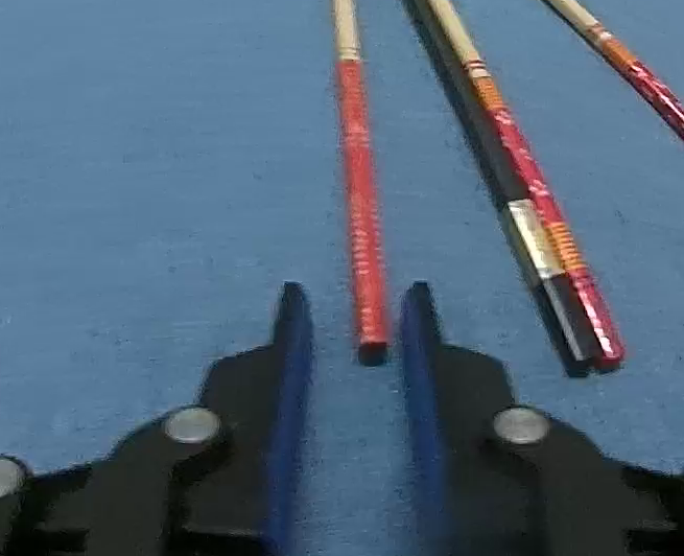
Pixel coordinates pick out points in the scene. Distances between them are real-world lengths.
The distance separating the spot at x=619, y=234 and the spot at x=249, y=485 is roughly 10.9 centimeters.
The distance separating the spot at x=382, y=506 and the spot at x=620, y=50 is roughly 14.6 centimeters.
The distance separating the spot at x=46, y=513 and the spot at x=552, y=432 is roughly 6.8 centimeters.
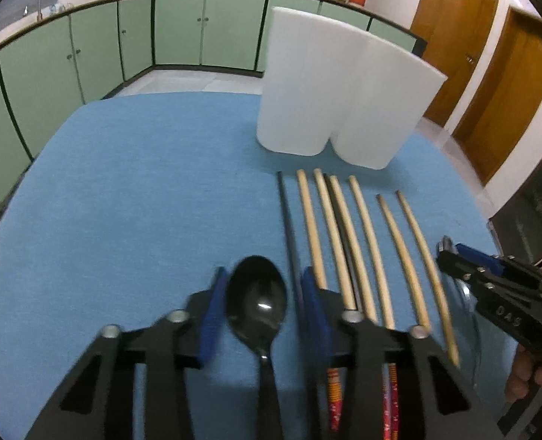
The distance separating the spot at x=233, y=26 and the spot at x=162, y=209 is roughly 182.4 centimeters.
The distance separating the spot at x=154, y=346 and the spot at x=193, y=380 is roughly 5.2 centimeters.
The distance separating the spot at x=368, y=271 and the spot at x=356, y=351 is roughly 9.5 centimeters.
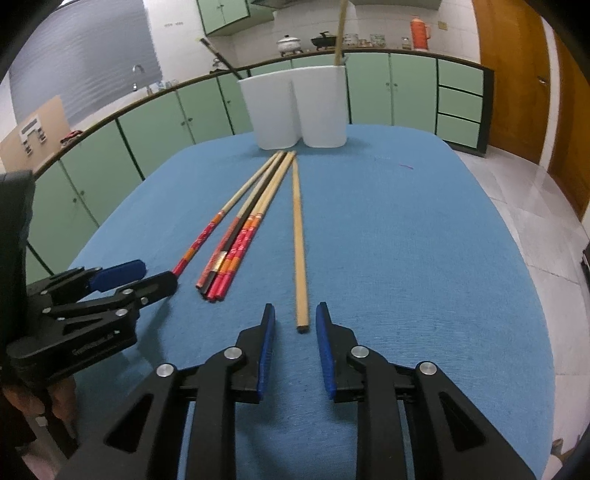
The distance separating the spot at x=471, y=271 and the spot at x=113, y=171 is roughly 159.5 centimeters.
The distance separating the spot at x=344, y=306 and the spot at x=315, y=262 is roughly 4.1 centimeters.
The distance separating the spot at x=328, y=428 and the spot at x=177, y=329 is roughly 11.6 centimeters.
